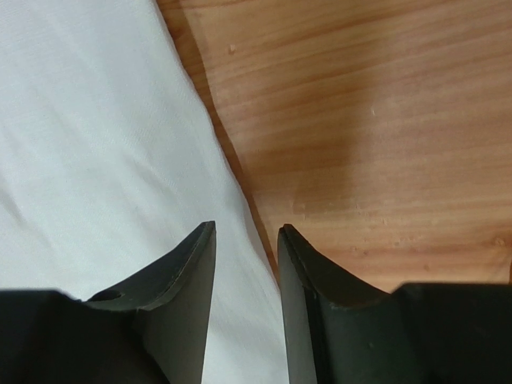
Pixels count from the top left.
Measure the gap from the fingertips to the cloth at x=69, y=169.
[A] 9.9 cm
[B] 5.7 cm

A

